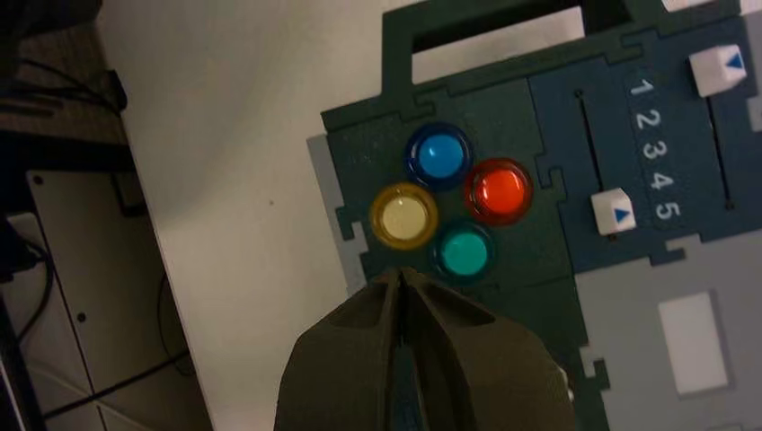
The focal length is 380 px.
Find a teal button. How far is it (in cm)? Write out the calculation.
Pixel: (464, 249)
Endpoints: (442, 256), (487, 251)
Span in the image = sqrt((487 - 442)**2 + (256 - 251)**2) = 45 px
Physical span ~ 2.1 cm
Depth = focal length * physical span / span in the image = 380 * 2.1 / 45 = 17.7 cm
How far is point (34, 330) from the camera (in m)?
0.360
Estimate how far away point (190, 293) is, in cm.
29.1
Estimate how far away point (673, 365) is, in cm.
18.9
